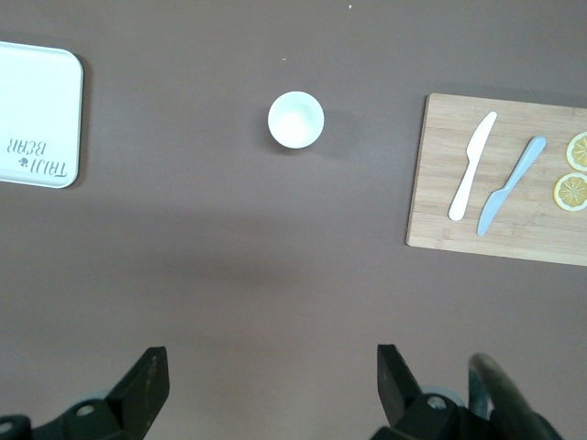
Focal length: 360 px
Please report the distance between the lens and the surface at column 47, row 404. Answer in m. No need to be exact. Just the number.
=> 0.64
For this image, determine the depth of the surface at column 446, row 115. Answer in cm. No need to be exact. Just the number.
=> 54
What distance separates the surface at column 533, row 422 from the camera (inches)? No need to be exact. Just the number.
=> 4
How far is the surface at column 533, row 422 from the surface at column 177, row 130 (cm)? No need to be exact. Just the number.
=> 58
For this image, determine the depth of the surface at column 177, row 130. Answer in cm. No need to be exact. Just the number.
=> 58
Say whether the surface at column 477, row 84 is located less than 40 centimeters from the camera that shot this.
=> no
